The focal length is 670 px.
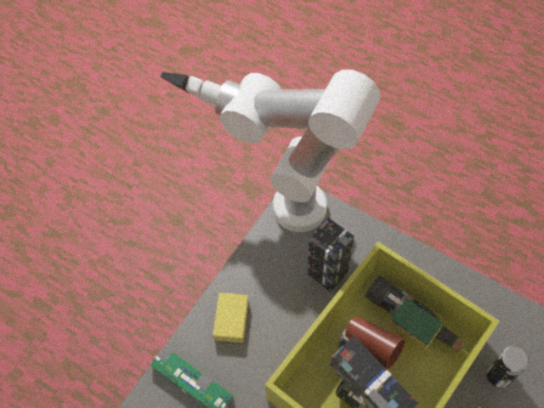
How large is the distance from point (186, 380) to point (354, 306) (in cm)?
41.0

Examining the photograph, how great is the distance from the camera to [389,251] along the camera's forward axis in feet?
4.816

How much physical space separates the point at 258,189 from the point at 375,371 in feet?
3.953

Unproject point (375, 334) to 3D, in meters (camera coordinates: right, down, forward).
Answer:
(0.208, 0.263, 1.350)

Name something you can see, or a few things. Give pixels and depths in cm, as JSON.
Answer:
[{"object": "can", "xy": [507, 366], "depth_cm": 132.4}, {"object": "box", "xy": [190, 380], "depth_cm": 142.3}]

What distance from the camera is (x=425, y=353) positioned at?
1.472 meters

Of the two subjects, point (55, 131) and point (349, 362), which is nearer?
point (349, 362)

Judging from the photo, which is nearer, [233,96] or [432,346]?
[233,96]

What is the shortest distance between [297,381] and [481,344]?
1.291 ft

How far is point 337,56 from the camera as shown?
106.65 inches

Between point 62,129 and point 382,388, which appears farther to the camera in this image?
point 62,129

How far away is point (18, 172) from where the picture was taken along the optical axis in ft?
8.107

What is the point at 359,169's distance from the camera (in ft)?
7.996

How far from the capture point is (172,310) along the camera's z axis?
218.6 centimetres

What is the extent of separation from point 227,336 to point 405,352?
1.292ft

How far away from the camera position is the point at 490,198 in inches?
93.03

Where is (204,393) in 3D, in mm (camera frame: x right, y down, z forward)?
(-142, 399, 1408)

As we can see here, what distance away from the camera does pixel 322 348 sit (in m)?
1.484
